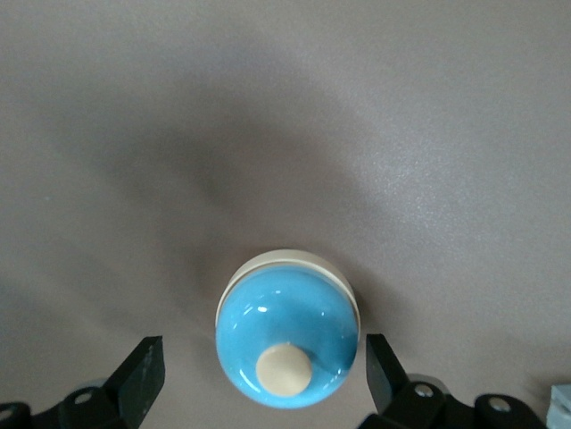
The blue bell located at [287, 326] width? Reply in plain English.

I'd estimate 5.6 centimeters.

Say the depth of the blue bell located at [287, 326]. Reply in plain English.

12.1 centimeters.

